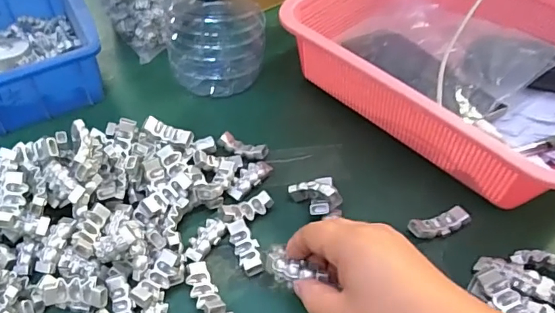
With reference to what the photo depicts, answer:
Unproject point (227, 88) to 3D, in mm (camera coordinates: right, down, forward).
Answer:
(-57, -73, 512)

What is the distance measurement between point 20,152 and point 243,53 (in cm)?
25.2

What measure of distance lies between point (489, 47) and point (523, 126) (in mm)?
78

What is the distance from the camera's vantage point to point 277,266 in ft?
1.112

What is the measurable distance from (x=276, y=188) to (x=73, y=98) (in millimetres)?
233

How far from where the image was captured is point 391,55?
1.606 feet

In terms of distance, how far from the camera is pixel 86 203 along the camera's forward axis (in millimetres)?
361

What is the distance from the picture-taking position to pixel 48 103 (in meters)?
0.449

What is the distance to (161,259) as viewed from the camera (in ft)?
1.109

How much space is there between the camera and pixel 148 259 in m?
0.341

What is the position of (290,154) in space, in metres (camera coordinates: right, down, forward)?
(0.010, -0.001, 0.451)

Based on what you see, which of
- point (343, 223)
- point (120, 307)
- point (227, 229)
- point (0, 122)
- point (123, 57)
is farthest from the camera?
point (123, 57)

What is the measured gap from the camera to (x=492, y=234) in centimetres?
41.2

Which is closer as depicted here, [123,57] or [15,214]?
[15,214]

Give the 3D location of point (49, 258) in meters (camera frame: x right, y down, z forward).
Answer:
(-0.177, 0.078, 0.329)

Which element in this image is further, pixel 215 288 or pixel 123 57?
pixel 123 57

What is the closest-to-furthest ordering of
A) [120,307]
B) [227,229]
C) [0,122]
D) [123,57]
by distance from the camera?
[120,307] < [227,229] < [0,122] < [123,57]

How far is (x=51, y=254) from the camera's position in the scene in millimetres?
331

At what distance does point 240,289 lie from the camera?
35.4cm

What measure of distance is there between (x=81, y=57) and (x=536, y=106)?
42.9 centimetres

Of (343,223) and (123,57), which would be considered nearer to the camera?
(343,223)

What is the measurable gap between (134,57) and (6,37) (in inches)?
5.84

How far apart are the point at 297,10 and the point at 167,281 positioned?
29.8 centimetres
